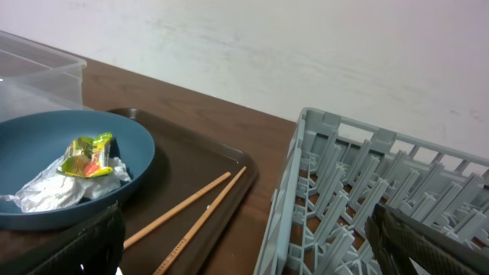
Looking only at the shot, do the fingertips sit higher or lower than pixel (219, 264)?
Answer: The fingertips are higher in the shot.
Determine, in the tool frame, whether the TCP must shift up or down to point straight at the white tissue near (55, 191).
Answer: In gripper coordinates, pointing straight at the white tissue near (55, 191) requires the gripper to move down.
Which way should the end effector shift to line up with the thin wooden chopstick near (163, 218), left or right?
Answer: Relative to the gripper, the thin wooden chopstick near (163, 218) is on the left.
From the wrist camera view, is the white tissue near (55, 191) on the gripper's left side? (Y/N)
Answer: Y.
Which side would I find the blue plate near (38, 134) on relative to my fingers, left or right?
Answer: From the hand's current position, the blue plate near (38, 134) is to the left.
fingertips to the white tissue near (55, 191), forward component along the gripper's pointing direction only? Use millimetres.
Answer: Along the gripper's pointing direction, the white tissue near (55, 191) lies ahead of the fingertips by 135 millimetres.
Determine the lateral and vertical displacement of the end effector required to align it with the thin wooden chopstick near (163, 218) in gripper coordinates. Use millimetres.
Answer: The in-plane displacement from the gripper axis to the thin wooden chopstick near (163, 218) amounts to 91 millimetres left and 133 millimetres down.
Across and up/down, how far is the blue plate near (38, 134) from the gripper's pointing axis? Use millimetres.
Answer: The sideways and vertical offset from the gripper's axis to the blue plate near (38, 134) is 279 millimetres left and 66 millimetres down.
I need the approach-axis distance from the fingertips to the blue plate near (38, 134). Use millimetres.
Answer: The gripper's remaining advance to be level with the blue plate near (38, 134) is 231 millimetres.
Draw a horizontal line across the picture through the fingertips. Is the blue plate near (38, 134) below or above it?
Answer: In the picture, the blue plate near (38, 134) is above the fingertips.
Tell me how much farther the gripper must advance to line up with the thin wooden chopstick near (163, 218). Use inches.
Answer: Projected onto the approach axis, the distance from the fingertips to the thin wooden chopstick near (163, 218) comes to 6 inches.
